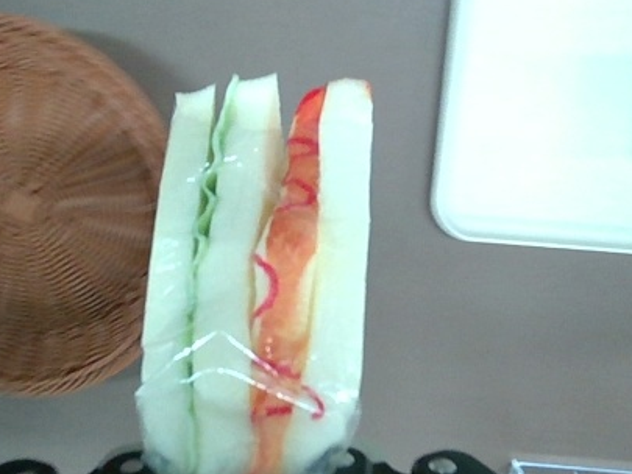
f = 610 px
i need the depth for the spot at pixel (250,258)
13.2 cm
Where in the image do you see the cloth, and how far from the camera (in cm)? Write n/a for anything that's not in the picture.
n/a
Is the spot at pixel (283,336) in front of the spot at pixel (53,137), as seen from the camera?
yep
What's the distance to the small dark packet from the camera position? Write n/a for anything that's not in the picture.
n/a
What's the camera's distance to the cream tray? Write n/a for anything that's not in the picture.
43.4 cm
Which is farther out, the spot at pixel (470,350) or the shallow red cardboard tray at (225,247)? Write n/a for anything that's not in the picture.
n/a
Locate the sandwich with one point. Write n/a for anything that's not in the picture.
(255,297)
